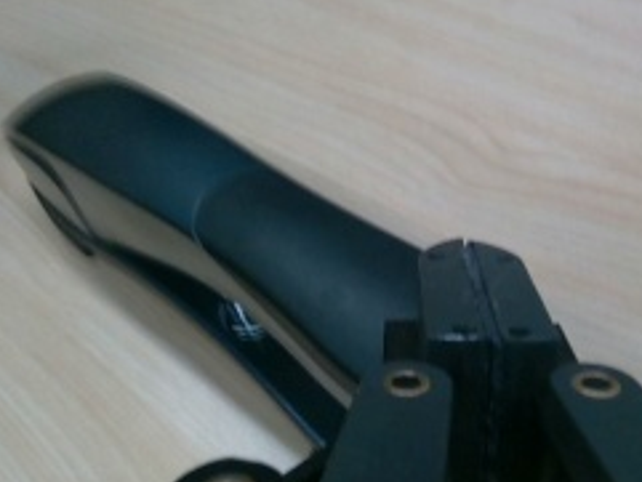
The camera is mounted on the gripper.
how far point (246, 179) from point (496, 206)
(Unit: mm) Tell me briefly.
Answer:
The straight-line distance between point (246, 179) and point (496, 206) is 98 millimetres.
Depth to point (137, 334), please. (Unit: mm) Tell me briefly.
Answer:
The camera depth at point (137, 334) is 218 millimetres.
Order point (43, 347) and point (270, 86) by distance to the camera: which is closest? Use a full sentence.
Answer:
Of the two, point (43, 347) and point (270, 86), the one nearest the camera is point (43, 347).
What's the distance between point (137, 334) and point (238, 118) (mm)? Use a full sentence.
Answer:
Point (238, 118) lies at a distance from point (137, 334) of about 119 millimetres.
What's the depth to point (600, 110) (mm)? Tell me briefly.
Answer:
Point (600, 110) lies at roughly 241 millimetres from the camera.
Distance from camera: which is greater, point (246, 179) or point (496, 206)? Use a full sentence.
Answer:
Seen from the camera, of point (246, 179) and point (496, 206) the further one is point (496, 206).
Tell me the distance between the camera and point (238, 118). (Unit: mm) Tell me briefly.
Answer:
From the lens, point (238, 118) is about 288 millimetres away.
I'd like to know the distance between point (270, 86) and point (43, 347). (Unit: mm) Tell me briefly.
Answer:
From point (270, 86) to point (43, 347) it is 158 millimetres.
